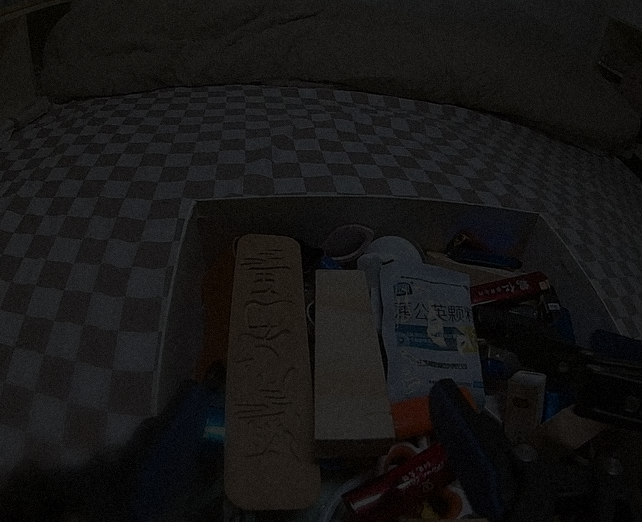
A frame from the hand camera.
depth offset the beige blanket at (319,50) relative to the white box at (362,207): 442 millimeters
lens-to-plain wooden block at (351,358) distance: 152 millimeters
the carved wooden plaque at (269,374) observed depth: 154 millimeters
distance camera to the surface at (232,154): 459 millimeters
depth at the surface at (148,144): 464 millimeters
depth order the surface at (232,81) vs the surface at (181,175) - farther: The surface at (232,81)
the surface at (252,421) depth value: 136 millimeters
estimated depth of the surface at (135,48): 560 millimeters
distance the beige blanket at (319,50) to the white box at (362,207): 638 millimeters
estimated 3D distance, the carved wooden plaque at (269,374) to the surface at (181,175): 352 millimeters
